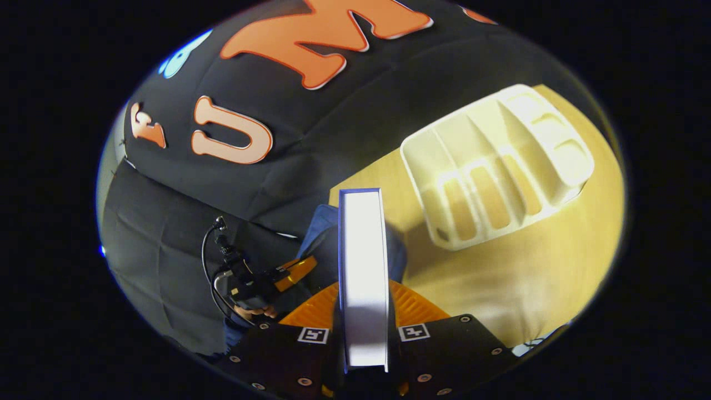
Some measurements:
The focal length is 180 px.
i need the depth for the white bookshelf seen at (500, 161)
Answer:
around 0.330 meters
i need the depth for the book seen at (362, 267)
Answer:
around 0.119 meters
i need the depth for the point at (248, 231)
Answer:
around 0.742 meters
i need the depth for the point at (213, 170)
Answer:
around 0.515 meters
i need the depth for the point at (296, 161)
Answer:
around 0.583 meters
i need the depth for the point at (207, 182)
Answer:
around 0.553 meters
